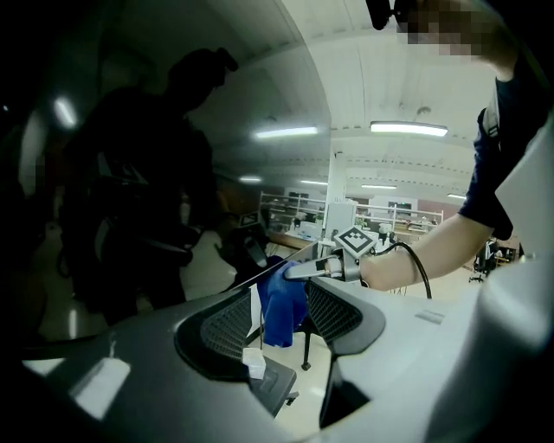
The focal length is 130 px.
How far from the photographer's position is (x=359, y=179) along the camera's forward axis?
440.1 centimetres

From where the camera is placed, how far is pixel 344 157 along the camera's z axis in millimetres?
3015

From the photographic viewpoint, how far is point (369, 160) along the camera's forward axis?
2.961 m

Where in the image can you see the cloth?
(281, 307)

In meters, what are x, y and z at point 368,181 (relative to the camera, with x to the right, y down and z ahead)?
(3.340, -1.414, 4.247)

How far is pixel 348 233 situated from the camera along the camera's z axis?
0.879ft

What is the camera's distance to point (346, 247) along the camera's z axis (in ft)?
0.783

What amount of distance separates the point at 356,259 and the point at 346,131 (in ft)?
8.907

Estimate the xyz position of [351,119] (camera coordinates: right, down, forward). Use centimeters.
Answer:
(122.6, -169.5, 174.5)

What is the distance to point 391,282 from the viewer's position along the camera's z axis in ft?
0.604

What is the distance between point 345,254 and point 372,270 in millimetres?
59

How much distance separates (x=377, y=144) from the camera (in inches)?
85.05

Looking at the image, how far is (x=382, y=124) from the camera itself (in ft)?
4.003

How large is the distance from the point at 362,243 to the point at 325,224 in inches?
93.85

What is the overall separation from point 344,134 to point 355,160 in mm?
1421
